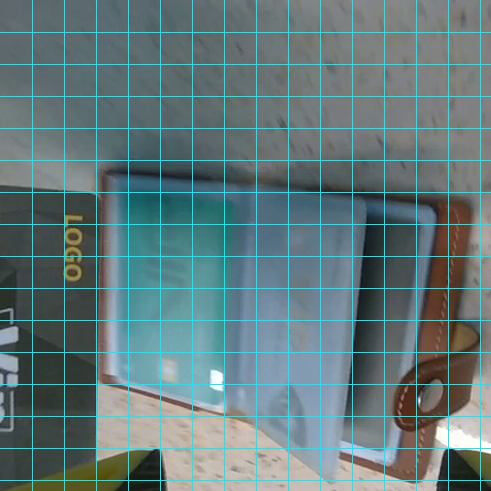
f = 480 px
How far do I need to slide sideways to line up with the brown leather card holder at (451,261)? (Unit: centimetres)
Right: 5.0 cm.
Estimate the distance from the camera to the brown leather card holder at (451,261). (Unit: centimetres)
Approx. 15.8 cm.
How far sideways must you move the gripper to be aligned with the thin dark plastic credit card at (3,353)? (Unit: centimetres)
Left: 7.0 cm.
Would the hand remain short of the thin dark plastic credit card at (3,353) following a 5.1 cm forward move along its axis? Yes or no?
No.
